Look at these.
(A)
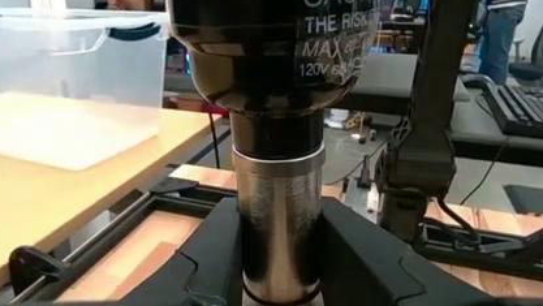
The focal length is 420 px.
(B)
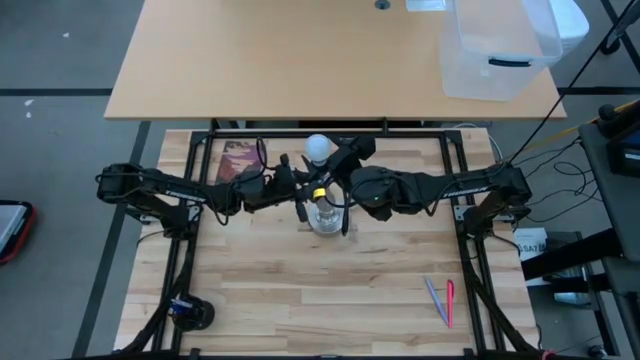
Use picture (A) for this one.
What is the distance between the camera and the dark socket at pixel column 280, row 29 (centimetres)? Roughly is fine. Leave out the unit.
7
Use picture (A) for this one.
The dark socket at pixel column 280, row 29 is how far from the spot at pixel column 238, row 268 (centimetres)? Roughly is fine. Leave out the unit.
5
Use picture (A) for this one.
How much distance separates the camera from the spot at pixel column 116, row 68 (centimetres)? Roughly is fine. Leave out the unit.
72
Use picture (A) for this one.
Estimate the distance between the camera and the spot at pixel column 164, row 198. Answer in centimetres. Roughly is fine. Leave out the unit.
67
